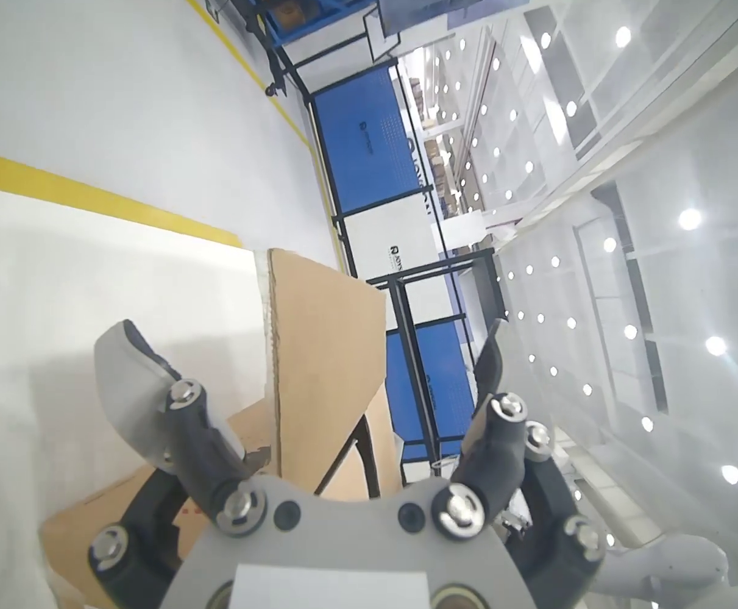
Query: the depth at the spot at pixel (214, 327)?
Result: The spot at pixel (214, 327) is at a depth of 320 millimeters.
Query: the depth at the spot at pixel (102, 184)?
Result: The spot at pixel (102, 184) is at a depth of 856 millimeters.
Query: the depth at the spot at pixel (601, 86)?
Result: The spot at pixel (601, 86) is at a depth of 3894 millimeters.
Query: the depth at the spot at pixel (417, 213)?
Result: The spot at pixel (417, 213) is at a depth of 3113 millimeters.
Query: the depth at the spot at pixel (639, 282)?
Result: The spot at pixel (639, 282) is at a depth of 4824 millimeters.
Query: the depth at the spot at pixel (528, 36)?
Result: The spot at pixel (528, 36) is at a depth of 4130 millimeters.
